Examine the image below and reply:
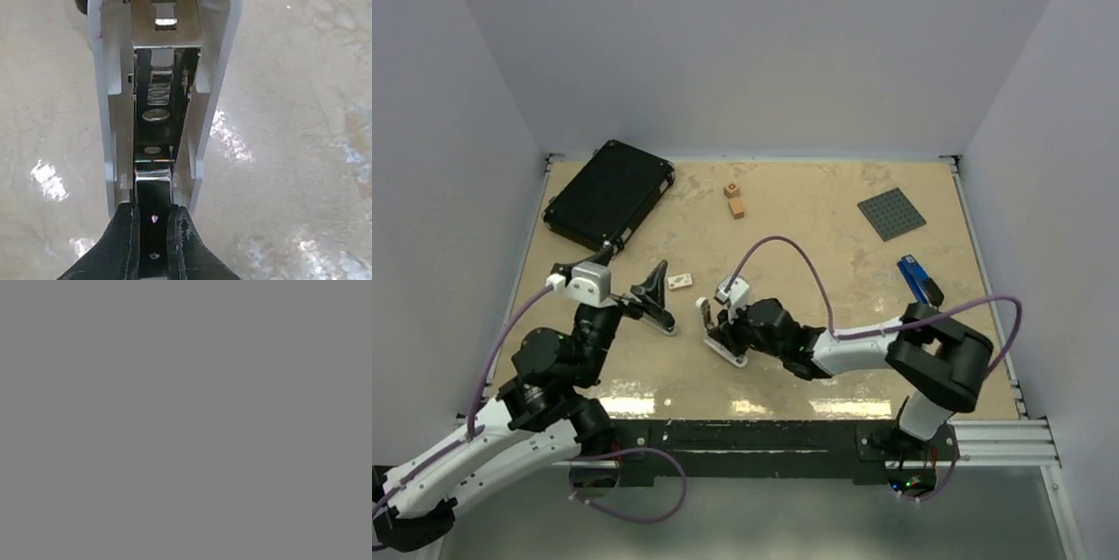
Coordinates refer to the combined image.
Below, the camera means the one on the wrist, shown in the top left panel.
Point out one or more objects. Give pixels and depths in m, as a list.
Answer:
- stapler [156, 108]: 0.109 m

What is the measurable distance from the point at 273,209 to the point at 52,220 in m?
0.110

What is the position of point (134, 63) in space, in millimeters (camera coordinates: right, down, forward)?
(-11, -16, 94)

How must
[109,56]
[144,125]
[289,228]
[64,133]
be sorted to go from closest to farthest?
[109,56]
[144,125]
[289,228]
[64,133]

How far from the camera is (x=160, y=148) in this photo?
0.125m

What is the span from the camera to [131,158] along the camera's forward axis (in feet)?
0.413

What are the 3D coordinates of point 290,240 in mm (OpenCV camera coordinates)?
(48, 47, 213)

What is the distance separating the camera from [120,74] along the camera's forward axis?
9.5cm

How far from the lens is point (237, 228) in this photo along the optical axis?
218mm

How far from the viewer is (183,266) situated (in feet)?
0.300

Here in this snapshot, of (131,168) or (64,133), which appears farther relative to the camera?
(64,133)

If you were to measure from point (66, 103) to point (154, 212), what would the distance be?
135 millimetres

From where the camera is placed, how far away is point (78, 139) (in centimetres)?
24.2

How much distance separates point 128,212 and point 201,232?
0.094 metres

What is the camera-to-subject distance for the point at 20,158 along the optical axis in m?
0.243

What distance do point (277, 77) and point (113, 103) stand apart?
150 millimetres

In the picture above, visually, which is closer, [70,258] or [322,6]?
[70,258]

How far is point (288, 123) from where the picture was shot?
23.0 centimetres
